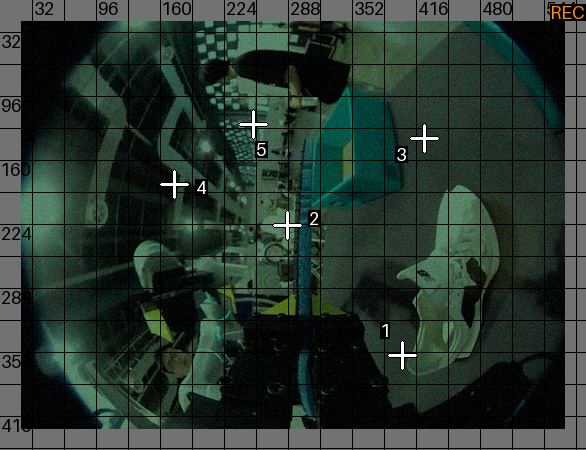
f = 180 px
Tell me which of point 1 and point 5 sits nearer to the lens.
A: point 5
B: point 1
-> B
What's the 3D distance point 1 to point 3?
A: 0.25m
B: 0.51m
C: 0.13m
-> B
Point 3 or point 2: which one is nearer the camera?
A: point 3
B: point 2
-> A
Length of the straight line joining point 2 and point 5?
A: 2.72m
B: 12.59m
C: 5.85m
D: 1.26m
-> C
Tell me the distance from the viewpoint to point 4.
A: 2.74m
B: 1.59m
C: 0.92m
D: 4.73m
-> D
